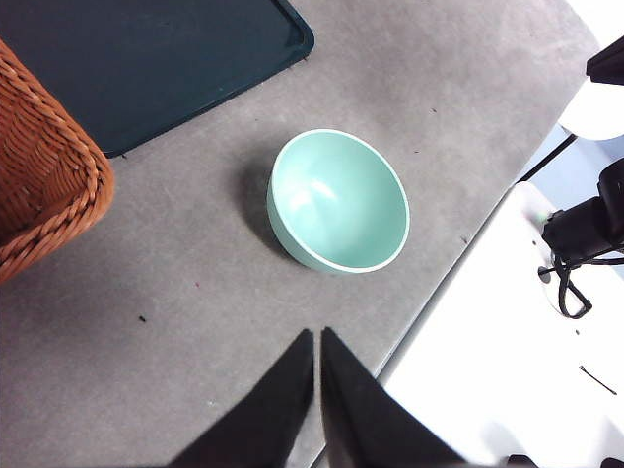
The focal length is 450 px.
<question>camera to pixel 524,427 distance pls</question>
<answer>Estimated at 407 millimetres.</answer>
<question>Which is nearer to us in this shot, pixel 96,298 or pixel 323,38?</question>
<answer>Pixel 96,298 is closest.</answer>
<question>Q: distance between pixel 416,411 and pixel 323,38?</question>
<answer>Estimated: 379 millimetres.</answer>
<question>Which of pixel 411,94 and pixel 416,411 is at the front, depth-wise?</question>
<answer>It's pixel 416,411.</answer>
